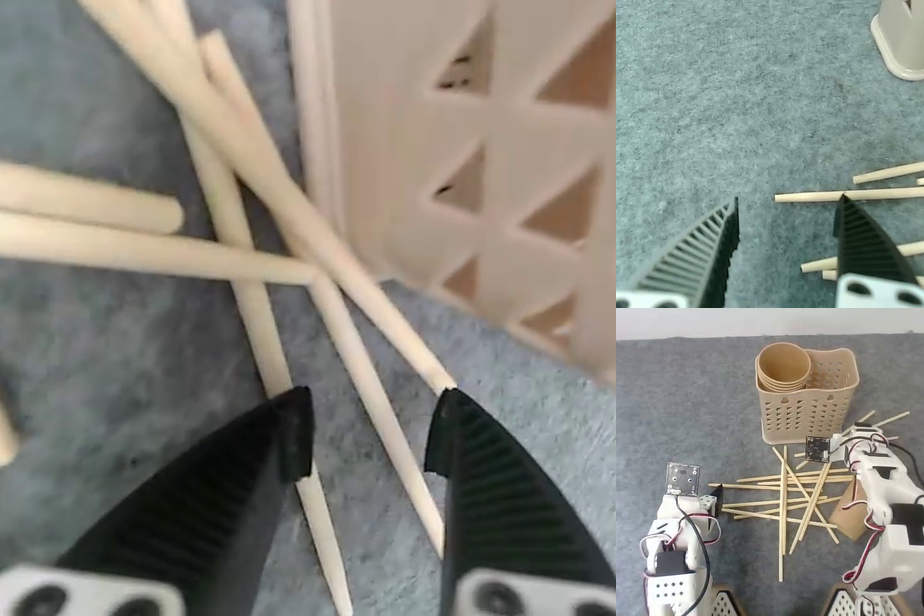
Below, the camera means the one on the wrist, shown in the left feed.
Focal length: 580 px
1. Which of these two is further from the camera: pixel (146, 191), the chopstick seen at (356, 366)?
chopstick seen at (356, 366)
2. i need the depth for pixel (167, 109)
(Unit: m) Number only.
0.095
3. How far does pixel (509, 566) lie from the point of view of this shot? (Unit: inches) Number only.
3.2
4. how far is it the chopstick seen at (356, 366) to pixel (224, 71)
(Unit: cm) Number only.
7.5
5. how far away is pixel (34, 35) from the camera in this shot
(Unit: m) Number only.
0.080
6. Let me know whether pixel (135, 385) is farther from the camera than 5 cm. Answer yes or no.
Yes
